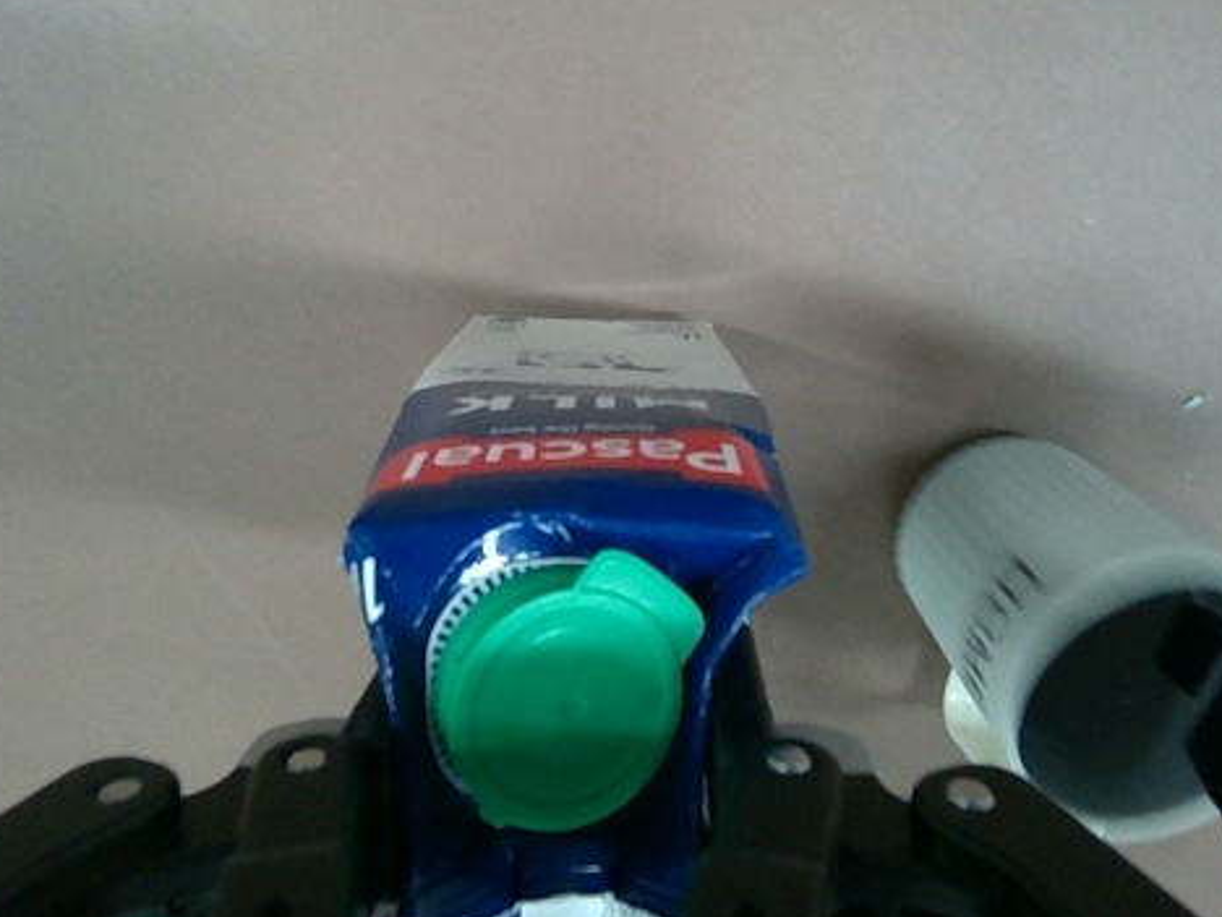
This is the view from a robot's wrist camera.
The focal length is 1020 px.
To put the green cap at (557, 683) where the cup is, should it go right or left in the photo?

right

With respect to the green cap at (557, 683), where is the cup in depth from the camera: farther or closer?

farther

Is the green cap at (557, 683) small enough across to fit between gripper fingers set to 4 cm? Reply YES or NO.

YES

